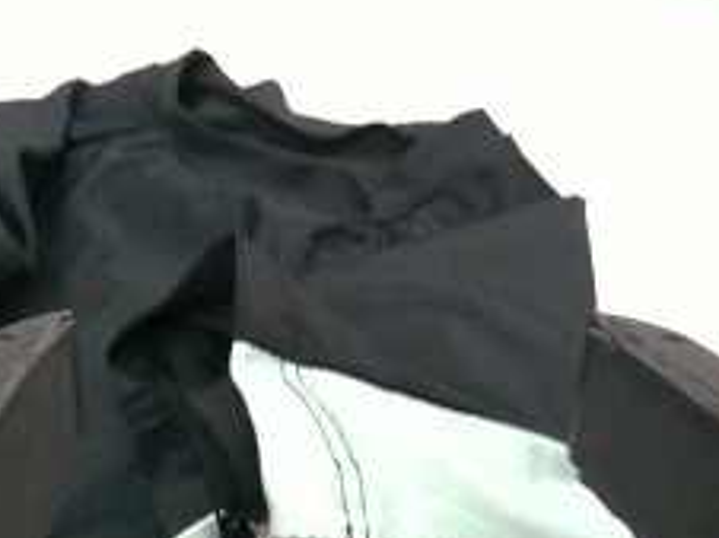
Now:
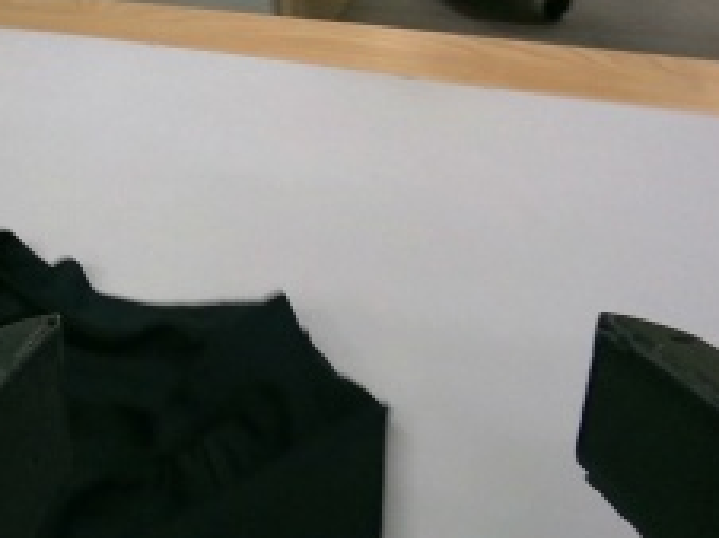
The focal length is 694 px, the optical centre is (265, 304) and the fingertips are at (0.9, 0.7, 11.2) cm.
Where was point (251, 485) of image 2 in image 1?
[469, 231]
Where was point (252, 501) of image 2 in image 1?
[478, 243]
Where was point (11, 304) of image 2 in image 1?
[220, 104]
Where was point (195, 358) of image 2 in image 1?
[404, 151]
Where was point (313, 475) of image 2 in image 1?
[526, 233]
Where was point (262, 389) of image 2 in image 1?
[472, 172]
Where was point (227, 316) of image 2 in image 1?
[429, 125]
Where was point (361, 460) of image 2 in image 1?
[564, 225]
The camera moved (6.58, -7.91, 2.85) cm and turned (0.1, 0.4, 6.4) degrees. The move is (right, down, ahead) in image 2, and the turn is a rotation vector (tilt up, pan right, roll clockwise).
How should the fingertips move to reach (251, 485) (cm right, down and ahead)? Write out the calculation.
In image 1: (469, 231)
Lens distortion: small
Corrected for the turn = (469, 231) rotated by (-0.1, -0.4, -6.4) degrees = (454, 210)
Parallax in y = 210 - 485 = -275 px
Pixels from centre = 210 - 304 = -94 px
Depth = (focal length · move down - pixels from centre · move ahead) / parallax = (694 · (-7.91) - (-94) · 2.85) / (-275) = (-5489.54 - (-267.9)) / (-275) = -5221.64 / (-275) = 19.0 cm
Right of the camera = (x - centre x) · depth / focal length = (251 - 265) · 19.0 / 694 = -0.4 cm
Down from the camera = (y - centre y) · depth / focal length = (485 - 304) · 19.0 / 694 = 5.0 cm
Offset = (right, down, depth) - fingertips = (-0.4, 5.0, 19.0) - (0.9, 0.7, 11.2) = (-1.3, 4.3, 7.8) cm
Would closing now pinch that exact spot? no
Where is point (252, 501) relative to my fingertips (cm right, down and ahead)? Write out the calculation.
In image 1: (478, 243)
Lens distortion: small
Corrected for the turn = (478, 243) rotated by (-0.1, -0.4, -6.4) degrees = (465, 221)
Parallax in y = 221 - 501 = -280 px
Pixels from centre = 221 - 304 = -83 px
Depth = (focal length · move down - pixels from centre · move ahead) / parallax = (694 · (-7.91) - (-83) · 2.85) / (-280) = (-5489.54 - (-236.55)) / (-280) = -5252.99 / (-280) = 18.8 cm
Right of the camera = (x - centre x) · depth / focal length = (252 - 265) · 18.8 / 694 = -0.4 cm
Down from the camera = (y - centre y) · depth / focal length = (501 - 304) · 18.8 / 694 = 5.3 cm
Offset = (right, down, depth) - fingertips = (-0.4, 5.3, 18.8) - (0.9, 0.7, 11.2) = (-1.3, 4.6, 7.6) cm
Would closing now pinch that exact spot? no
